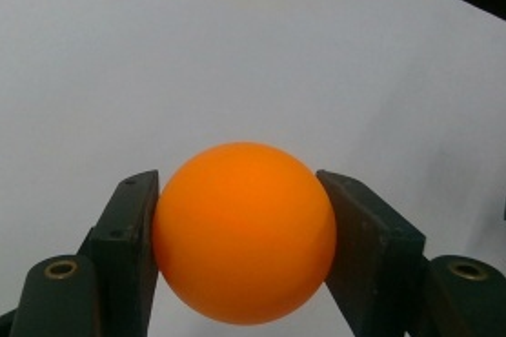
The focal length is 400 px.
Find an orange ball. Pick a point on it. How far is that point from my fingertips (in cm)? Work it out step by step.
Where the fingertips would meet: at (231, 205), depth ~ 11.2 cm
Orange ball: at (242, 234), depth ~ 8.1 cm
Forward = object depth - fingertip depth = 8.1 - 11.2 = -3.1 cm
Right of the fingertips ~ 0.0 cm
Down from the fingertips ~ 0.5 cm
Total distance = sqrt(forward**2 + right**2 + down**2) = sqrt((-3.1)**2 + 0.0**2 + 0.5**2) = 3.1 cm
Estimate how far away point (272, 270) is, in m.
0.082
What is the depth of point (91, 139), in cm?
21.5
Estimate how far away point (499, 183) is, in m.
0.243
